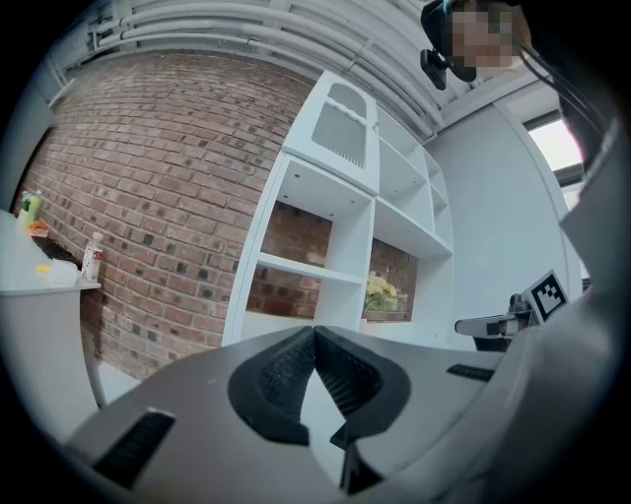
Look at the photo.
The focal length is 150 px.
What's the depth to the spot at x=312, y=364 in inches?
~3.8 in
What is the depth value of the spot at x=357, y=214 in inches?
~17.7 in
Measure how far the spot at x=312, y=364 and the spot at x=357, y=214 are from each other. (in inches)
~16.9 in
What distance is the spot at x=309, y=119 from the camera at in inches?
~13.3 in
